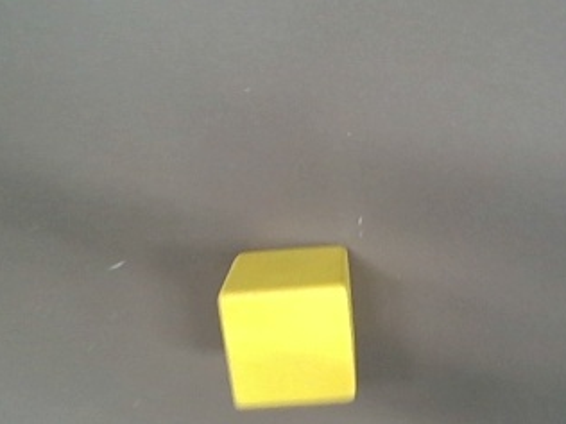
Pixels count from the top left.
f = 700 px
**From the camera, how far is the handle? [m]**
No handle in this image.

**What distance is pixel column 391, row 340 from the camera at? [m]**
0.315

